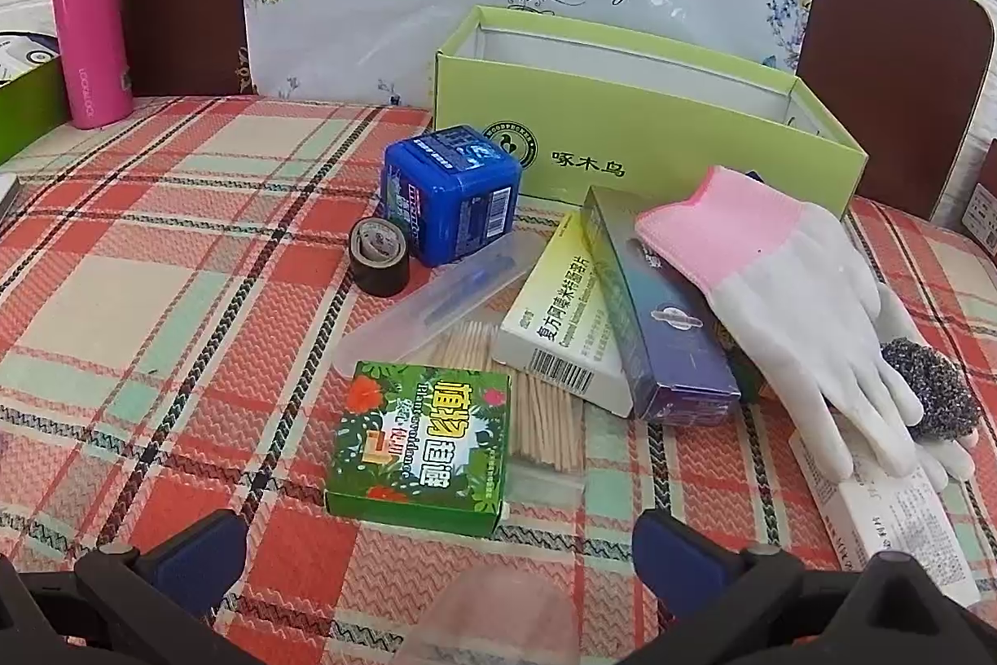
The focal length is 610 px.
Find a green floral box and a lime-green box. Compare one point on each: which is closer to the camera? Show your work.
Green floral box: pixel (421, 438), depth ≈ 21.4 cm
Lime-green box: pixel (589, 103), depth ≈ 32.1 cm
Depths: 21.4 < 32.1
Closer to the camera: green floral box
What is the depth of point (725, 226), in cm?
25.5
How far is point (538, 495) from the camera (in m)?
0.223
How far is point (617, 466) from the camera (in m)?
0.235
